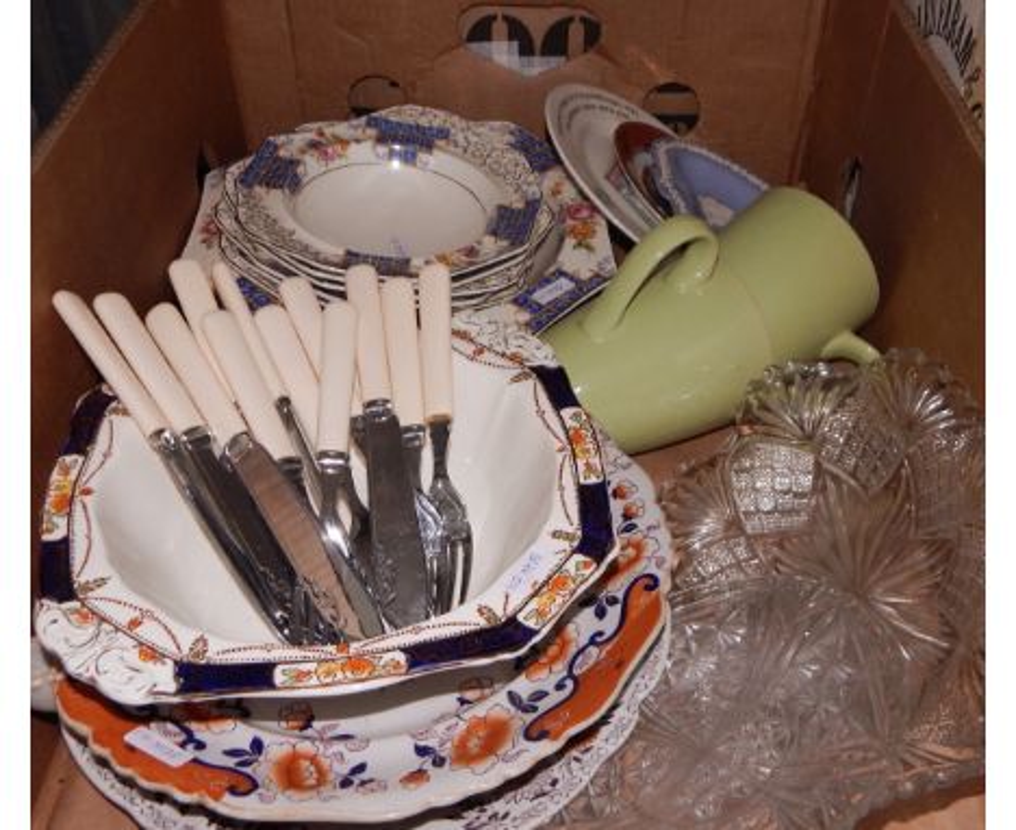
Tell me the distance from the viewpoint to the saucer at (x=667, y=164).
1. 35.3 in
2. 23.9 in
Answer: 1
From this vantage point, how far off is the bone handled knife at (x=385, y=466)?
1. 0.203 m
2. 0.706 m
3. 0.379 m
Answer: 2
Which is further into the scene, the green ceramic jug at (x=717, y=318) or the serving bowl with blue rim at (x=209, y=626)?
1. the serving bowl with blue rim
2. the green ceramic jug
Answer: 2
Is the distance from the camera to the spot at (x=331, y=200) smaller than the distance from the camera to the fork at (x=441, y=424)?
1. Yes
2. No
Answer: 2
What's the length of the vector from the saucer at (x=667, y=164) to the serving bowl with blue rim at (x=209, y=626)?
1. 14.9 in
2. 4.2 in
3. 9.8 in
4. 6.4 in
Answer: 1
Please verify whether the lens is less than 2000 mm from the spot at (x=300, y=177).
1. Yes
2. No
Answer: 1
